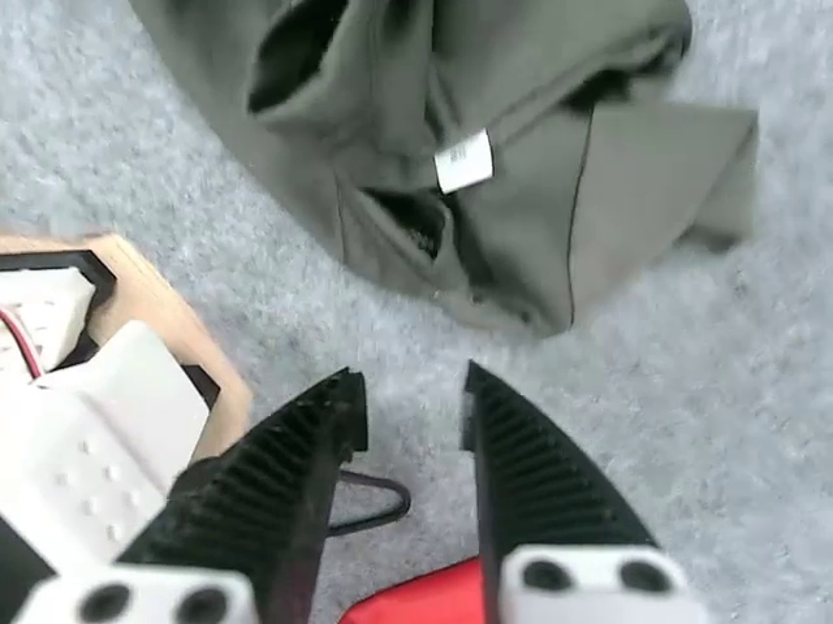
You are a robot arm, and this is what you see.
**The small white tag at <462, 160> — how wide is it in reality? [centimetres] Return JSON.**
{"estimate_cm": 1.8}

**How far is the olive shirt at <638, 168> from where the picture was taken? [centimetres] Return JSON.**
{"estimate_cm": 19.1}

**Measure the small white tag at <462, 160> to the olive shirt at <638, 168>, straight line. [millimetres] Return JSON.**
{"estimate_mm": 57}

